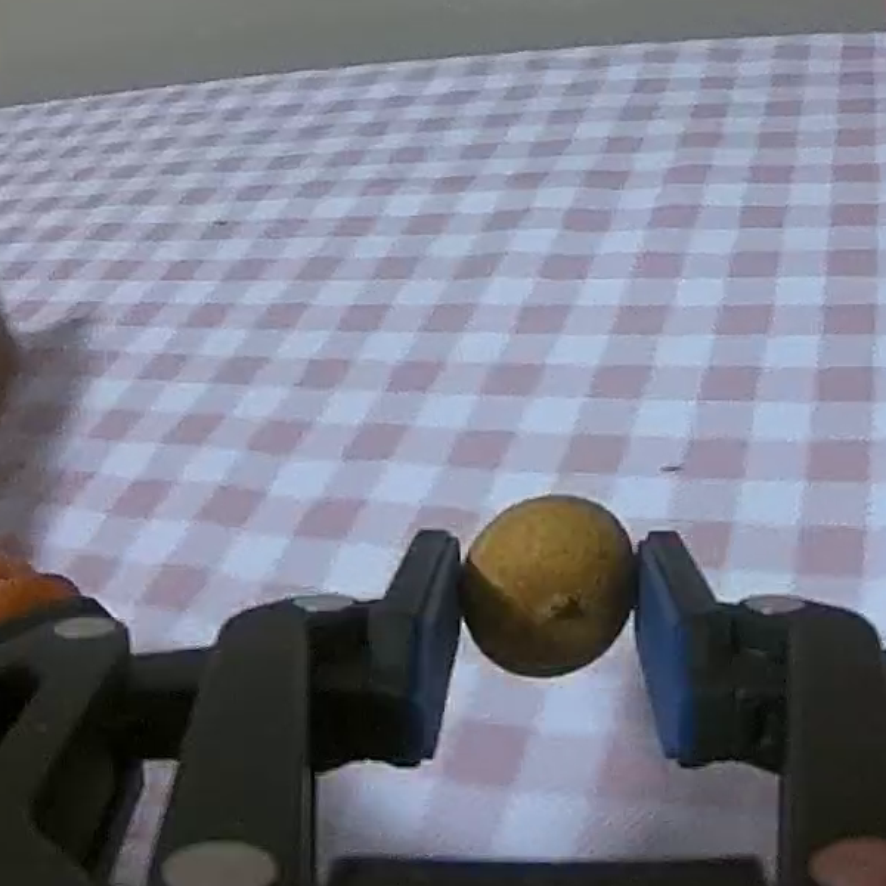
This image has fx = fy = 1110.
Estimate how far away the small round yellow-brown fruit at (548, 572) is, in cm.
14.0
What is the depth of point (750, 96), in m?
0.431
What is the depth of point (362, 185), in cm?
42.0
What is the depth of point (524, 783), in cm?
18.5
